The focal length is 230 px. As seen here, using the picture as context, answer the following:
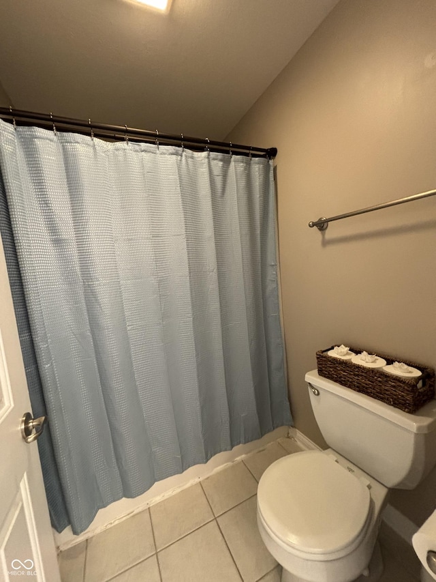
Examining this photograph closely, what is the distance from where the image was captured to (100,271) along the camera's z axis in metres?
1.05

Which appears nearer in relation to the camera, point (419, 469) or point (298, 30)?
point (419, 469)

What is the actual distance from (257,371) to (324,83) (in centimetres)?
154

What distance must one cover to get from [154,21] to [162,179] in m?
0.60

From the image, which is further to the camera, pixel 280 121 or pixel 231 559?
pixel 280 121

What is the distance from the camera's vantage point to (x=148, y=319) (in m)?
1.15

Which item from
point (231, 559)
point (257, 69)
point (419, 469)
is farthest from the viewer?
point (257, 69)

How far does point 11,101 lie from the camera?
1.29m

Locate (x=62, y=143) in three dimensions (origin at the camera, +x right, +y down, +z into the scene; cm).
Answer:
(-66, -62, 97)

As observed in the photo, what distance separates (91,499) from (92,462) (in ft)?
0.61

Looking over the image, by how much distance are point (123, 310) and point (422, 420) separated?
47.7 inches

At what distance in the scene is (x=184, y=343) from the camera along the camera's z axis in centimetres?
123

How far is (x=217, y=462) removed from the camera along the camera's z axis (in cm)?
145

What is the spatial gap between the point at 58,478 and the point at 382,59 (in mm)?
2183

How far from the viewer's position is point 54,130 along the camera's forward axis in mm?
948

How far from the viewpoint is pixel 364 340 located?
1057 millimetres

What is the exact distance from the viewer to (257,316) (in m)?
1.44

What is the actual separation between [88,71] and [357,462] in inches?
86.8

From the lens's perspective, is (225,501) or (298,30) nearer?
(298,30)

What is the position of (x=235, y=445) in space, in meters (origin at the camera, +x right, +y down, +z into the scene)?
(0.11, 0.98, 1.46)

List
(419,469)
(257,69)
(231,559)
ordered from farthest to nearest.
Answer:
(257,69)
(231,559)
(419,469)

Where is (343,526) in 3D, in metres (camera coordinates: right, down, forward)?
(0.40, 0.74, 0.73)

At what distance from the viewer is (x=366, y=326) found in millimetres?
1039
